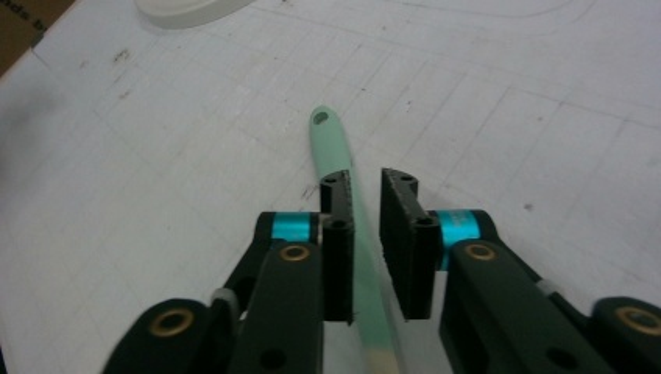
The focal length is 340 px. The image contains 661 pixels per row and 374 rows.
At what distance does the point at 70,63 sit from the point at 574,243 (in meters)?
0.40

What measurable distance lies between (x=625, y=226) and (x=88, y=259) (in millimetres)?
238

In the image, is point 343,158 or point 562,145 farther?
point 343,158

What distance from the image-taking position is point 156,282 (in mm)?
159

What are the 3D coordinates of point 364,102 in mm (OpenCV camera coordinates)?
(15, -39, 157)

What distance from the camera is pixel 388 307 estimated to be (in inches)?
4.48

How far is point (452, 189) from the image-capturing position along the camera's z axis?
12.3 cm

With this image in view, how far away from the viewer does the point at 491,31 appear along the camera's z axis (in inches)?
5.76

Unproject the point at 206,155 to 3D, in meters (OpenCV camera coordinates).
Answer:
(-0.067, -0.017, 0.184)

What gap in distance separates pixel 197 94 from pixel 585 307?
8.46 inches

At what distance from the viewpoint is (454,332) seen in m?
0.07

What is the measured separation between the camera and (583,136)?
0.11 m

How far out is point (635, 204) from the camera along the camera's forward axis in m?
0.10

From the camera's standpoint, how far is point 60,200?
0.22 m

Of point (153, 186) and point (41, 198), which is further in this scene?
point (41, 198)

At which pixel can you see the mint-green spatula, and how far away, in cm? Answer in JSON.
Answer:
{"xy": [335, 153], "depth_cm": 14.8}

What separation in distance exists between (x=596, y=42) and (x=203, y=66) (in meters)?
0.21

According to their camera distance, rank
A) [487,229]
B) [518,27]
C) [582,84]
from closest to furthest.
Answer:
[487,229] → [582,84] → [518,27]
